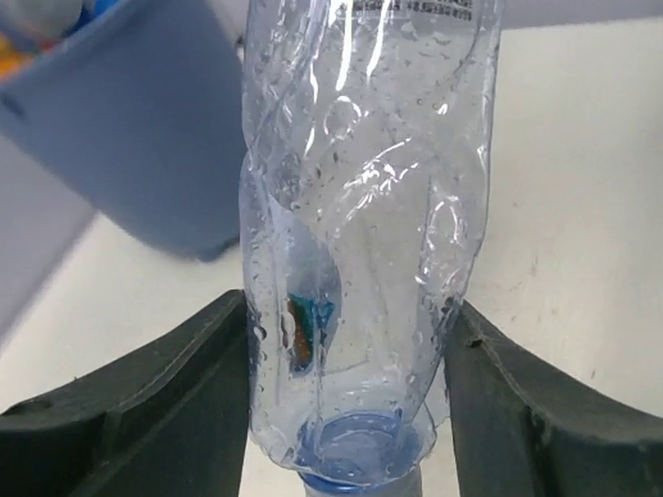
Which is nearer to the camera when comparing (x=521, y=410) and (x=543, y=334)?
(x=521, y=410)

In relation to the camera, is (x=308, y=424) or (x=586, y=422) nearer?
(x=586, y=422)

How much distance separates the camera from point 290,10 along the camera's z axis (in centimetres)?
10.6

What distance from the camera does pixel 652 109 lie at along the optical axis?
510 millimetres

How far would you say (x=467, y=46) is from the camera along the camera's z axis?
4.20 inches

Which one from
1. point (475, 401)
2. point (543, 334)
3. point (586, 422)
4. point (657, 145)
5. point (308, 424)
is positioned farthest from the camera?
point (657, 145)

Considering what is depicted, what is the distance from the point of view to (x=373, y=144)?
10.7 cm

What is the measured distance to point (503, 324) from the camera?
44.4cm

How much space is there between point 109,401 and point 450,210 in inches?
2.79

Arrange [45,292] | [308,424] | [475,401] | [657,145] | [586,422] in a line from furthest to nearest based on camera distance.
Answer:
[45,292] → [657,145] → [308,424] → [475,401] → [586,422]

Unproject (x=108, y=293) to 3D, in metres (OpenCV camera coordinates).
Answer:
(-0.259, 0.053, 0.665)

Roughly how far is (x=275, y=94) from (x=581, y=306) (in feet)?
1.269

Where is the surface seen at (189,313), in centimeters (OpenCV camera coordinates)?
(-14.8, 6.8, 59.5)

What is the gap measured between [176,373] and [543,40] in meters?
0.658

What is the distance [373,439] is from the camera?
0.400 ft

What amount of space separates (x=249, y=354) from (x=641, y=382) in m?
0.350

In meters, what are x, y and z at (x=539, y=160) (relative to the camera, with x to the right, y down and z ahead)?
(0.203, -0.086, 0.527)

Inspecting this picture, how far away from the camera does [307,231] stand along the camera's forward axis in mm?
110

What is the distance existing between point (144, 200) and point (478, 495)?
48.6cm

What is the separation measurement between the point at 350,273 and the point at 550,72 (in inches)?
22.52

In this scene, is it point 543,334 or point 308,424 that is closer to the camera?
point 308,424

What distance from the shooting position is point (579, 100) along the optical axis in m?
0.552

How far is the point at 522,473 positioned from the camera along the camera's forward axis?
2.71 inches
